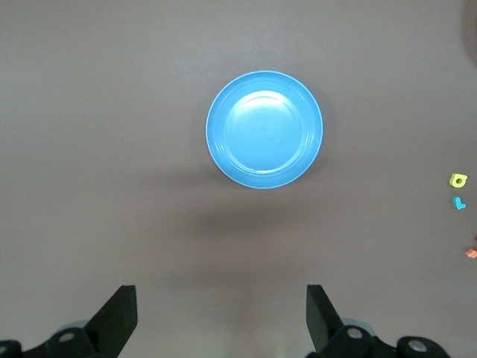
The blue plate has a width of 197 millimeters.
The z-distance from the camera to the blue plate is 505 millimeters.
